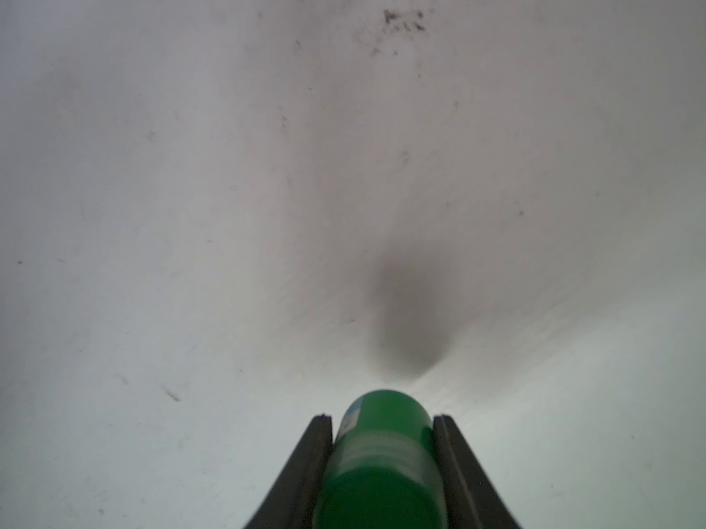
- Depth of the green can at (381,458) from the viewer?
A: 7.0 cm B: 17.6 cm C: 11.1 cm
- A: 7.0 cm
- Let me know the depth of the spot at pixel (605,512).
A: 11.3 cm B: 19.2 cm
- A: 11.3 cm
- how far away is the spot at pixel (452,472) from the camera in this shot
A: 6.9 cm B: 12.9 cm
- A: 6.9 cm
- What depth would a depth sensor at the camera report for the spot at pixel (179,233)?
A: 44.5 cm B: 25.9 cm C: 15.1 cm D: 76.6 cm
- C: 15.1 cm
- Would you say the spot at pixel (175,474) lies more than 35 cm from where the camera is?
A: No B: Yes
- A: No
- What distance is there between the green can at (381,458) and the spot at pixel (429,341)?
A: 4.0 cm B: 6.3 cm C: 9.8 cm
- B: 6.3 cm
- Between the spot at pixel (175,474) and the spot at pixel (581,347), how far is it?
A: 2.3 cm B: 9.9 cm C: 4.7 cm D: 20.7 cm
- D: 20.7 cm
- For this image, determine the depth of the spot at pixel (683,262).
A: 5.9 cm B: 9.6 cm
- B: 9.6 cm
